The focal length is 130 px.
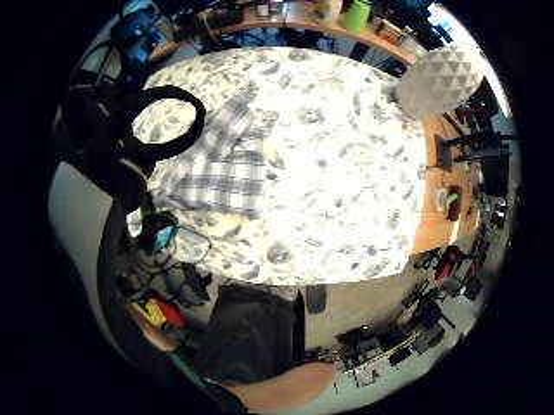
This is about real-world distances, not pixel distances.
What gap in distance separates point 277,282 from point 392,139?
1.706 feet

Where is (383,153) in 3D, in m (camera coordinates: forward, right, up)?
(0.286, 0.270, 0.094)

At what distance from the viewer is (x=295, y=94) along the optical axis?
0.280 meters

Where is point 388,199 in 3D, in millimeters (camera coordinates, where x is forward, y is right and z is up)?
(302, 299, -29)

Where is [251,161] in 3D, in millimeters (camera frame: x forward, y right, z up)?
(300, -64, 63)

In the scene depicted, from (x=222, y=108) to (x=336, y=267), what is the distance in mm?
527

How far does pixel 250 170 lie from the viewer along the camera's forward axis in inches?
11.83

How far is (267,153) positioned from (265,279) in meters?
0.348

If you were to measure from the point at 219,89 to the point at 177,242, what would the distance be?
0.479 metres

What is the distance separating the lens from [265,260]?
0.332 metres

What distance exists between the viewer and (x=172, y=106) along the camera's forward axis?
305mm

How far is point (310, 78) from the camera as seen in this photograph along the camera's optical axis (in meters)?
0.273

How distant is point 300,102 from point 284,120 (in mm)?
59

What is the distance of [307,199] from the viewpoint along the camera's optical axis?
12.06 inches

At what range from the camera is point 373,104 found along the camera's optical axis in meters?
0.272

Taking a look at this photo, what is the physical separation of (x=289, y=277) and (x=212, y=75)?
0.636 metres

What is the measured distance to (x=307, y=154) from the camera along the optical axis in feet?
0.964

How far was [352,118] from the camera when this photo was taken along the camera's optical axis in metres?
0.279
